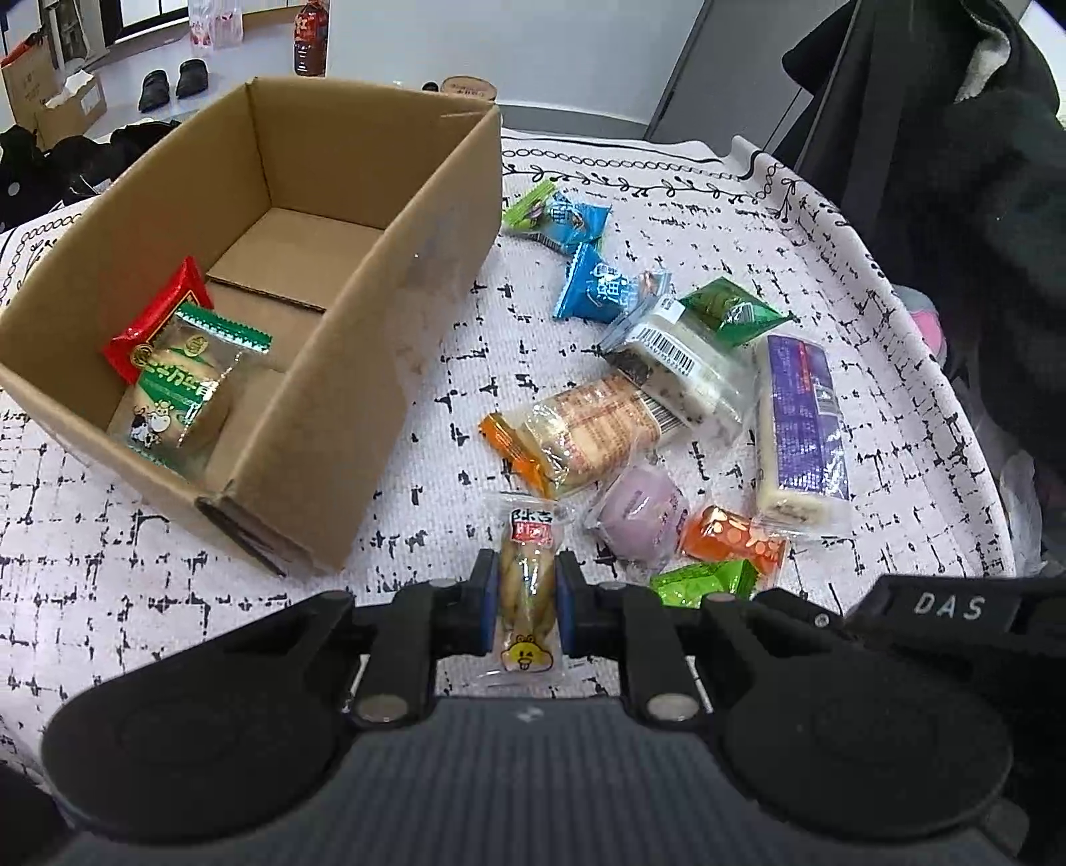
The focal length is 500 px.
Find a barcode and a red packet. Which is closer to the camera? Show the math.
Barcode: pixel (657, 341), depth ≈ 20.9 cm
Red packet: pixel (127, 353), depth ≈ 17.4 cm
Compare the depths: 17.4 < 20.9
Answer: red packet
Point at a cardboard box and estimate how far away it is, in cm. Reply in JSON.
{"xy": [338, 212], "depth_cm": 25.2}
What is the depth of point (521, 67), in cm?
100.0
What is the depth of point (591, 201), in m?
0.295
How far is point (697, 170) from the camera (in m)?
0.350
